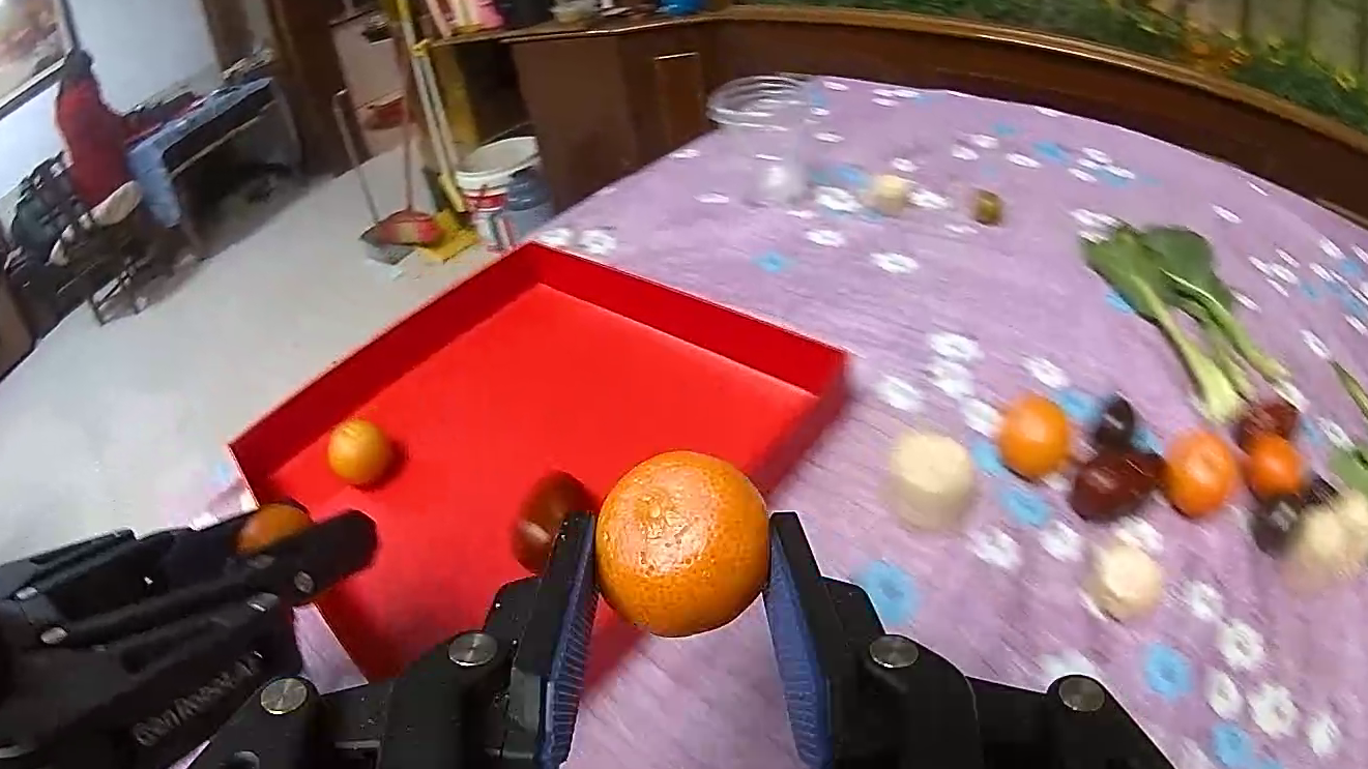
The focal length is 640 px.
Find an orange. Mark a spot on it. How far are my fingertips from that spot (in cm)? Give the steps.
Where the fingertips would meet: pixel (680, 538), depth: about 12.9 cm
Orange: pixel (680, 525), depth: about 10.6 cm
Forward = object depth - fingertip depth = 10.6 - 12.9 = -2.3 cm
Right of the fingertips: about 0.0 cm
Down from the fingertips: about -0.9 cm
Straight-line distance = sqrt(forward^2 + right^2 + down^2) = sqrt((-2.3)^2 + 0.0^2 + (-0.9)^2) = 2.5 cm
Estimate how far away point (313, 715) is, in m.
0.063
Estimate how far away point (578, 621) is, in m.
0.092
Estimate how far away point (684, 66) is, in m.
1.462
